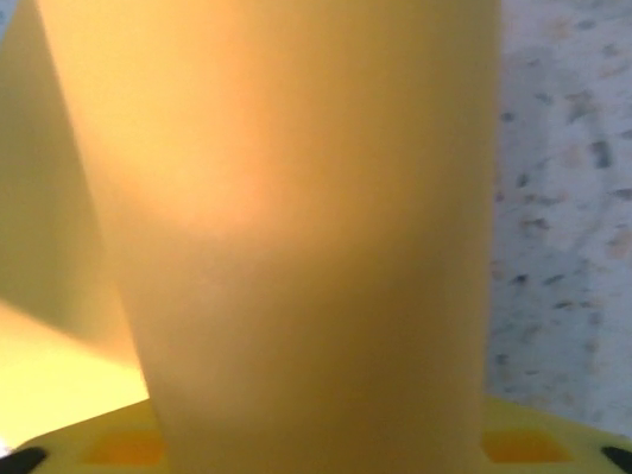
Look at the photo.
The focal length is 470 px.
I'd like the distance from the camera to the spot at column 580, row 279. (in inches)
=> 3.2 inches
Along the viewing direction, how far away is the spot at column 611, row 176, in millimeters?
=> 77 millimeters
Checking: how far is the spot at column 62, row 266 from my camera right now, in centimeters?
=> 11.5 centimeters
